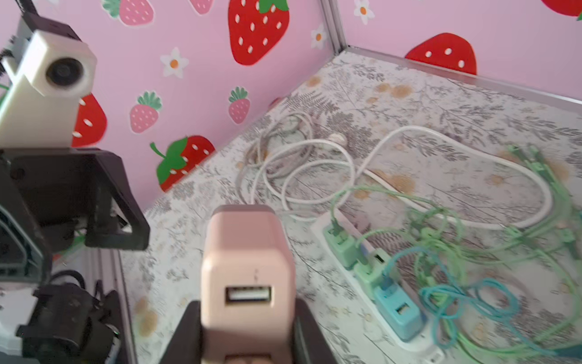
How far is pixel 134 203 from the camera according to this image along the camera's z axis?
0.181 metres

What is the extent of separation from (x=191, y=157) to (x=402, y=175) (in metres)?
0.498

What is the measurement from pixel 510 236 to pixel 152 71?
0.652 m

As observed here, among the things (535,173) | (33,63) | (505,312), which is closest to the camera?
(33,63)

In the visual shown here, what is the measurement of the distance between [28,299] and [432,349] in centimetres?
48.0

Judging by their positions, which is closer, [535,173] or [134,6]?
[535,173]

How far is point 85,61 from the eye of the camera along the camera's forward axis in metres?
0.138

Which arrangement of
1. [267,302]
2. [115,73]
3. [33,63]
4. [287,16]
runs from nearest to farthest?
[267,302]
[33,63]
[115,73]
[287,16]

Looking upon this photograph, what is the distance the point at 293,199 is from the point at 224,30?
1.305 ft

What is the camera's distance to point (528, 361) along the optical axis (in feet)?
1.121

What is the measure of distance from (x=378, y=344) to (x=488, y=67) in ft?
1.590

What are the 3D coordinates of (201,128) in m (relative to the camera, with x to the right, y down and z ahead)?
(-0.228, -0.127, 0.727)

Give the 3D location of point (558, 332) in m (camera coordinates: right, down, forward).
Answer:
(0.253, 0.132, 0.347)

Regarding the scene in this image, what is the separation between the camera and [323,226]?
46.5cm

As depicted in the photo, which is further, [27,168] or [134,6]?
[134,6]

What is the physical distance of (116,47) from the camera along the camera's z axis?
536mm

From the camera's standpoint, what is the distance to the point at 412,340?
0.351 metres

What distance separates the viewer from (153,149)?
0.678m

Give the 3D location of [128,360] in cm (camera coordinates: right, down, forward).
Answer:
(-25.5, 25.6, 46.4)

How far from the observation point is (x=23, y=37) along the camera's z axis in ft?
0.413

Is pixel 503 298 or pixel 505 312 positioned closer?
pixel 505 312

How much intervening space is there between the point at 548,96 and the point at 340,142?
31.6cm

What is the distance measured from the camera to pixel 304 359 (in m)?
0.081
